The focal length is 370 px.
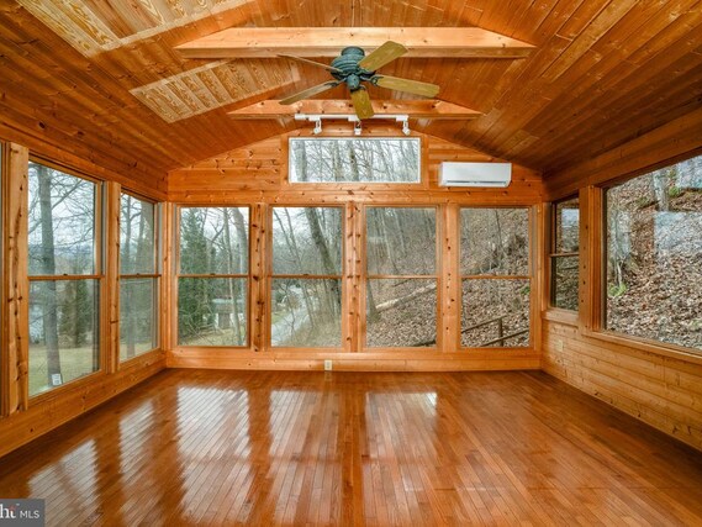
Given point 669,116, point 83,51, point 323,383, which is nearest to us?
point 83,51

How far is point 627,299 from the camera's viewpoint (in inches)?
146

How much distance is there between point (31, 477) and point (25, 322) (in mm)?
1162

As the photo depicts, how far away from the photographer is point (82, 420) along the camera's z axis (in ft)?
11.2

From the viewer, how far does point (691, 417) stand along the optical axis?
2.90 meters

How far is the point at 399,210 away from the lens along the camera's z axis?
5.16 meters

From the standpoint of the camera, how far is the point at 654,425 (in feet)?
10.6

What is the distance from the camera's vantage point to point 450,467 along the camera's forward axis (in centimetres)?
257

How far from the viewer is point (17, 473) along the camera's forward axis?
250cm

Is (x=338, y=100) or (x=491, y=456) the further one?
(x=338, y=100)

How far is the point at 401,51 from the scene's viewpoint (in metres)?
2.11

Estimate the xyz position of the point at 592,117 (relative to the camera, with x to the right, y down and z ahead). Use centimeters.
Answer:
(224, -135, 340)

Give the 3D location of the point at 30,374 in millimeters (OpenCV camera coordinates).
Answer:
(-2637, 913, 3062)

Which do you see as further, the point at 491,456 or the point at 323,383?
the point at 323,383

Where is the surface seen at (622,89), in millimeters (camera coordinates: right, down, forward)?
(2119, -1358, 2867)

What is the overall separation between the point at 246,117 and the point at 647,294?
4.42 metres

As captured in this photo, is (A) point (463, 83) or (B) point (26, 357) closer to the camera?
(B) point (26, 357)

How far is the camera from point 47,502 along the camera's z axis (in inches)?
86.2

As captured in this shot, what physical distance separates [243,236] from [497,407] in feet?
12.4

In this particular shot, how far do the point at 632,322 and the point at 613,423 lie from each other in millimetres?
1007

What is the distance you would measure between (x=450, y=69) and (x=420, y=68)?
0.28m

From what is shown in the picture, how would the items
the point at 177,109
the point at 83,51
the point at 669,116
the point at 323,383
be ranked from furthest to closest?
the point at 323,383
the point at 177,109
the point at 669,116
the point at 83,51

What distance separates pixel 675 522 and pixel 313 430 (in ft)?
7.86
